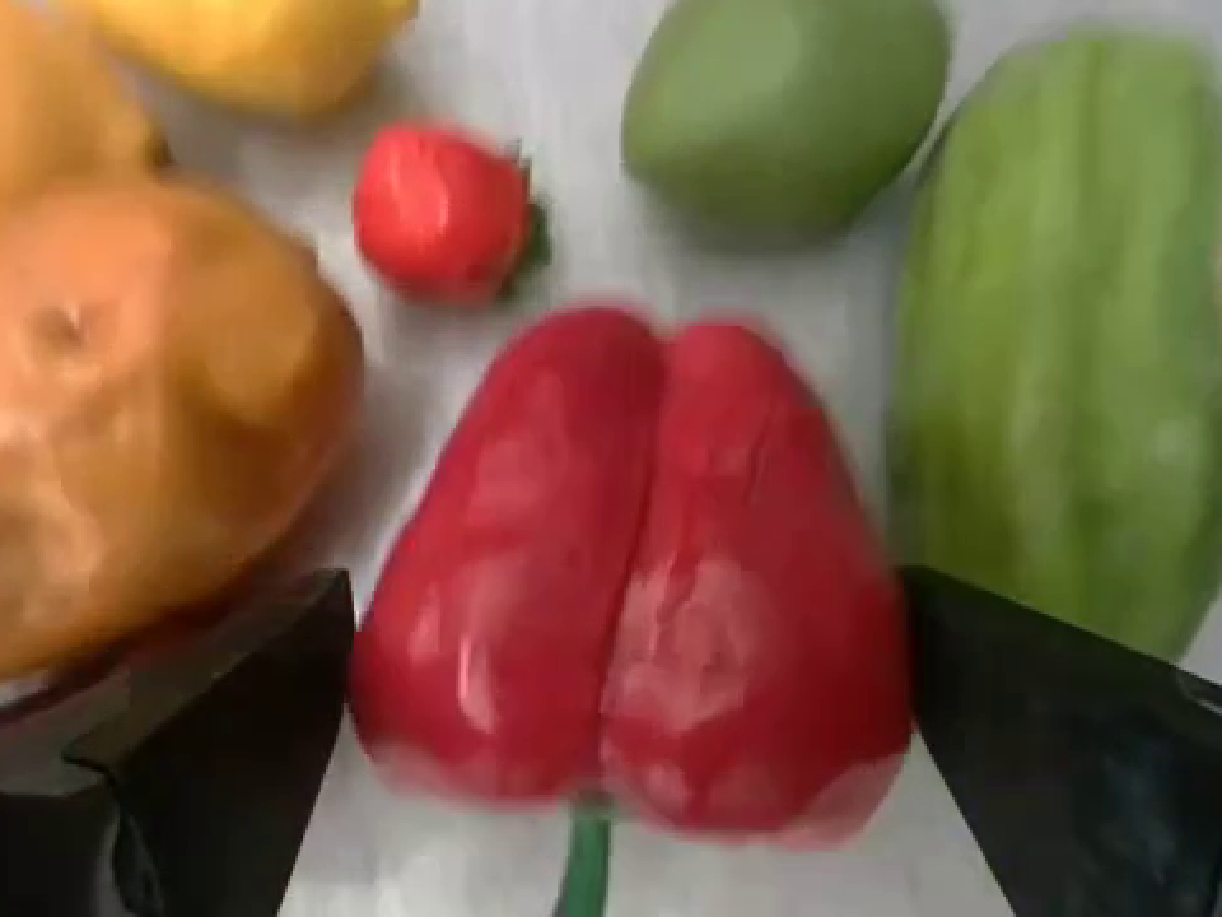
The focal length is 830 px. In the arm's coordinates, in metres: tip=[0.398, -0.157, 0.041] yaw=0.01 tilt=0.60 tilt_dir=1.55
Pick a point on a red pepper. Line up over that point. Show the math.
Red pepper: at (642, 587)
Spot straight below the gripper: (621, 610)
Error right in the image: about 0.000 m
Error up in the image: about 0.000 m
Image right, in the arm's axes = (cos(yaw), sin(yaw)) = (cos(0.01), sin(0.01)) = (1.000, 0.010)
Image up, in the arm's axes = (-sin(yaw), cos(yaw)) = (-0.010, 1.000)
Move = error right * image right + error up * image up = 0.000 * (1.000, 0.010) + 0.000 * (-0.010, 1.000) = (0.000, 0.000) m
Target = tip + move = (0.398, -0.157) + (0.000, 0.000) = (0.398, -0.157) m
Length of the move = sqrt(0.000^2 + 0.000^2) = 0.000 m
Already lined up (within 0.02 m)? 0.000 < 0.02, so yes
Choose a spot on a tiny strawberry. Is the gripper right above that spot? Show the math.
Tiny strawberry: at (444, 210)
Spot straight below the gripper: (621, 610)
Error right in the image: about -0.026 m
Error up in the image: about 0.065 m
Image right, in the arm's axes = (cos(yaw), sin(yaw)) = (cos(0.01), sin(0.01)) = (1.000, 0.010)
Image up, in the arm's axes = (-sin(yaw), cos(yaw)) = (-0.010, 1.000)
Move = error right * image right + error up * image up = -0.026 * (1.000, 0.010) + 0.065 * (-0.010, 1.000) = (-0.027, 0.065) m
Target = tip + move = (0.398, -0.157) + (-0.027, 0.065) = (0.371, -0.092) m
Length of the move = sqrt((-0.027)^2 + 0.065^2) = 0.070 m
Lined up (within 0.02 m)? 0.070 >= 0.02, so no
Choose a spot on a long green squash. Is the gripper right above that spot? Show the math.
Long green squash: at (1060, 332)
Spot straight below the gripper: (621, 610)
Error right in the image: about 0.062 m
Error up in the image: about 0.037 m
Image right, in the arm's axes = (cos(yaw), sin(yaw)) = (cos(0.01), sin(0.01)) = (1.000, 0.010)
Image up, in the arm's axes = (-sin(yaw), cos(yaw)) = (-0.010, 1.000)
Move = error right * image right + error up * image up = 0.062 * (1.000, 0.010) + 0.037 * (-0.010, 1.000) = (0.062, 0.038) m
Target = tip + move = (0.398, -0.157) + (0.062, 0.038) = (0.460, -0.119) m
Length of the move = sqrt(0.062^2 + 0.038^2) = 0.073 m
Lined up (within 0.02 m)? 0.073 >= 0.02, so no
